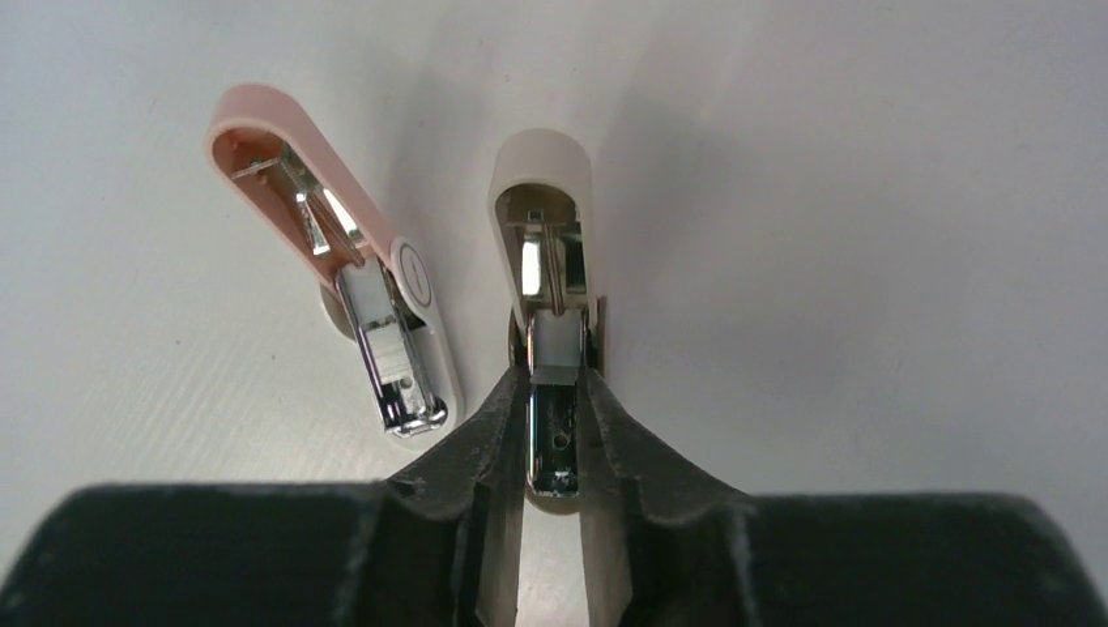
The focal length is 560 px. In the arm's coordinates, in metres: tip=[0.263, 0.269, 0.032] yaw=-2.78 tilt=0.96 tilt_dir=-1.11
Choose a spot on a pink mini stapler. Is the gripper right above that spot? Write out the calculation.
Pink mini stapler: at (271, 153)
Where the gripper would land: (555, 377)
Error right in the picture ≈ -0.064 m
Error up in the picture ≈ 0.055 m
Picture right, in the arm's axes = (cos(yaw), sin(yaw)) = (cos(-2.78), sin(-2.78)) = (-0.935, -0.354)
Picture up, in the arm's axes = (-sin(yaw), cos(yaw)) = (0.354, -0.935)
Move = error right * picture right + error up * picture up = -0.064 * (-0.935, -0.354) + 0.055 * (0.354, -0.935) = (0.079, -0.029) m
New position = tip + move = (0.263, 0.269) + (0.079, -0.029) = (0.342, 0.240) m
Length of the move = sqrt(0.079^2 + (-0.029)^2) = 0.084 m
Lined up (within 0.02 m)? 0.084 >= 0.02, so no
